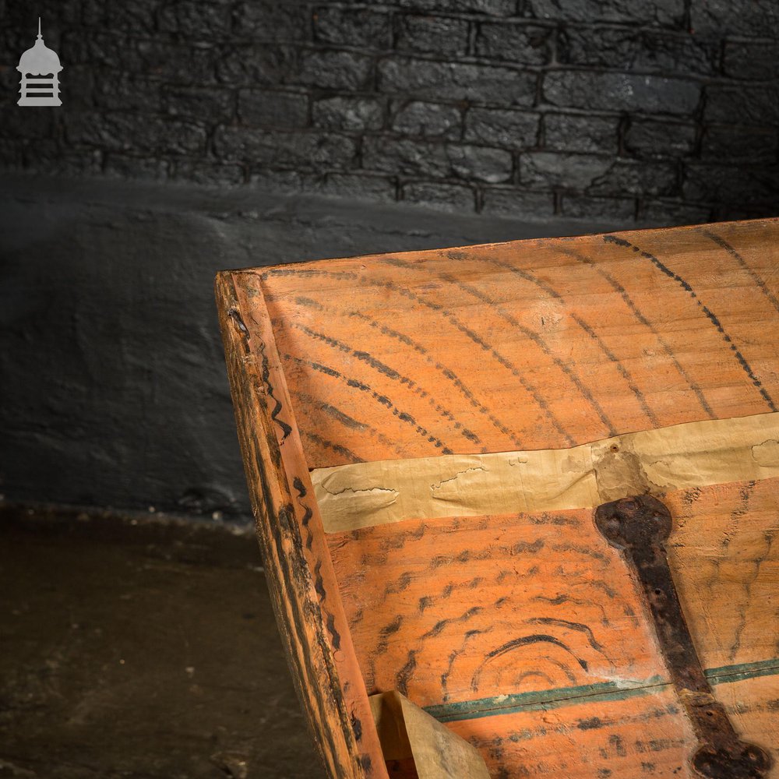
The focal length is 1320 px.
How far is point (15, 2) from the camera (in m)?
1.877
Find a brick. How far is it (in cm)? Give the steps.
Pixel: (456, 81)
Opposite edges: (378, 73), (534, 89)
Span in the image = √((534 − 378)² + (89 − 73)²) = 157 px
True span ≈ 22.0 cm
Distance = focal length × true span / span in the image = 1320 × 22.0 / 157 = 185.0 cm
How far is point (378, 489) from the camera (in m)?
1.209
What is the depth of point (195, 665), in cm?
170.8
